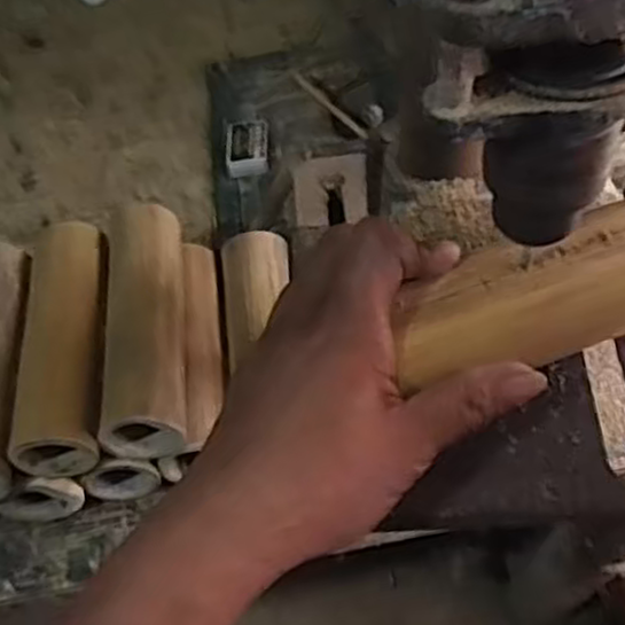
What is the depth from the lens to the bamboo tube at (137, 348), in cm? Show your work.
Edge pixels: (144, 203), (142, 462)
Physical size parallel to the image plane ≈ 17.8 cm
Size in the image = √((144 - 142)² + (462 - 203)²) = 259 px
Focal length ≈ 840 px
Depth = focal length · physical size / size in the image = 840 · 17.8 / 259 = 57.7 cm
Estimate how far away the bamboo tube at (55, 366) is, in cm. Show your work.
Edge pixels: (58, 223), (52, 480)
Physical size parallel to the image plane ≈ 17.6 cm
Size in the image = √((58 - 52)² + (480 - 223)²) = 257 px
Depth = focal length · physical size / size in the image = 840 · 17.6 / 257 = 57.5 cm
